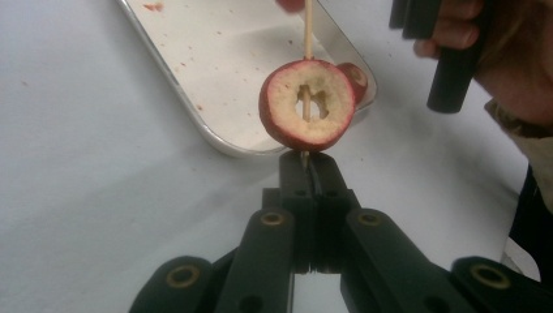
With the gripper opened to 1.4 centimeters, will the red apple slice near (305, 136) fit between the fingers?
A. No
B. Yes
A
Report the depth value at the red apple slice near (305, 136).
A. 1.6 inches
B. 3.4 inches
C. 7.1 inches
B
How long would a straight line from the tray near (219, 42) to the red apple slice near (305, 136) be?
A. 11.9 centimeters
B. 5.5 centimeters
A
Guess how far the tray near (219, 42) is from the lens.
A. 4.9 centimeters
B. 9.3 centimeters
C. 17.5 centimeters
C
